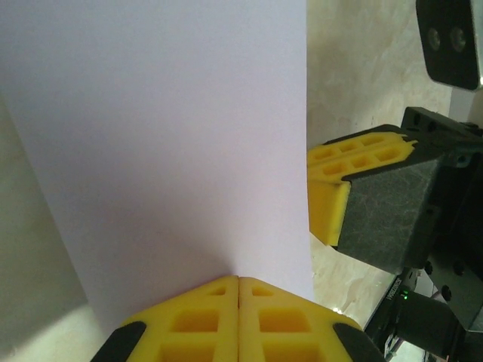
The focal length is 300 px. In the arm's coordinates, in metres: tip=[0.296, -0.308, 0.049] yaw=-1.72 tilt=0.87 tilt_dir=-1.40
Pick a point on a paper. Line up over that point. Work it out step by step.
Paper: at (158, 111)
Spot straight below the gripper: (198, 271)
Error right in the picture ~ -0.010 m
Error up in the picture ~ 0.055 m
Picture right, in the arm's axes = (cos(yaw), sin(yaw)) = (cos(-1.72), sin(-1.72)) = (-0.149, -0.989)
Picture up, in the arm's axes = (-sin(yaw), cos(yaw)) = (0.989, -0.149)
Move = error right * picture right + error up * picture up = -0.010 * (-0.149, -0.989) + 0.055 * (0.989, -0.149) = (0.056, 0.002) m
New position = tip + move = (0.296, -0.308) + (0.056, 0.002) = (0.352, -0.306) m
Length of the move = sqrt(0.056**2 + 0.002**2) = 0.056 m
Lined up to begin with (within 0.02 m)? 0.056 >= 0.02, so no
